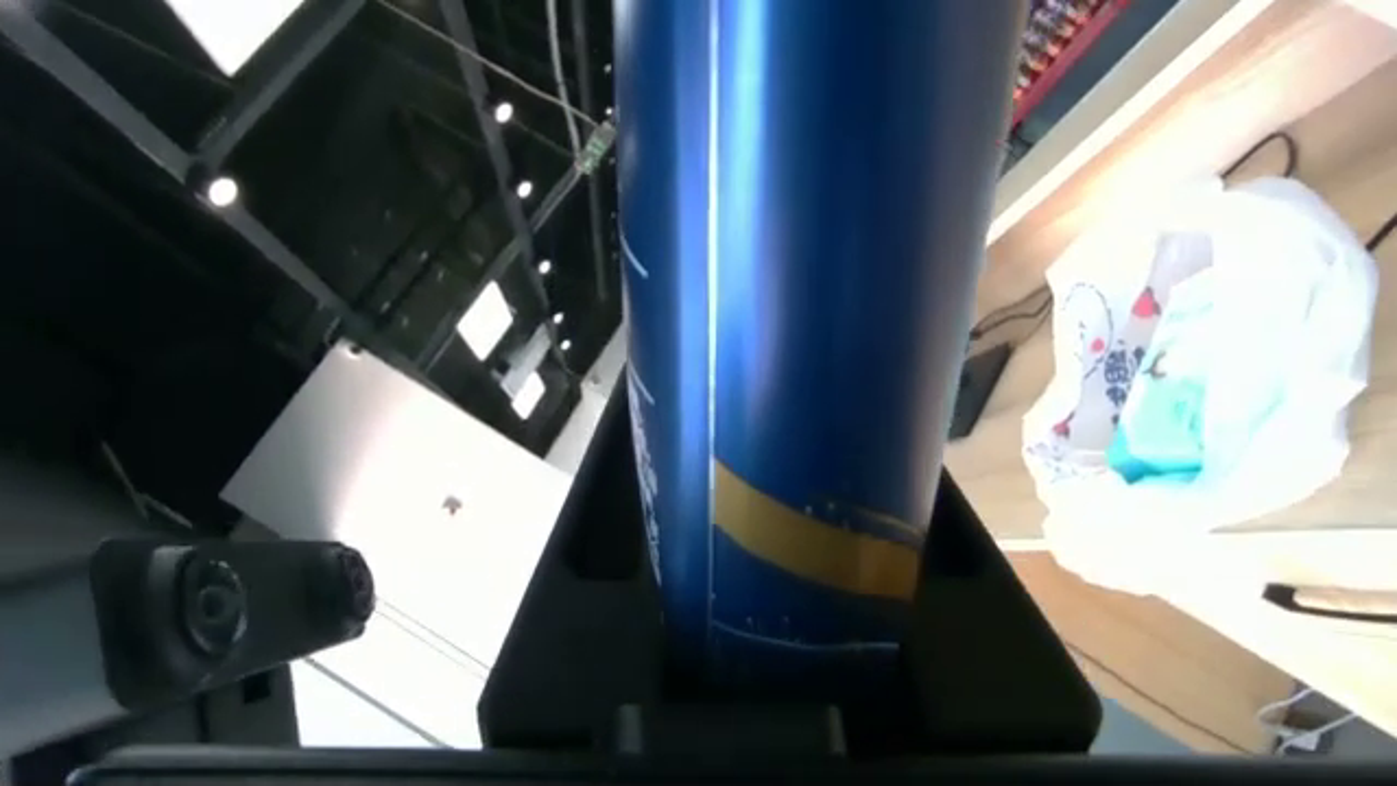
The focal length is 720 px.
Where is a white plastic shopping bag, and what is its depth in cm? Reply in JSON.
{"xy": [1249, 249], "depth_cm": 50.0}
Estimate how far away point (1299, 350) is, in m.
0.479
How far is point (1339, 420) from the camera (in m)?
0.471
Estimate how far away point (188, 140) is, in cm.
325.3
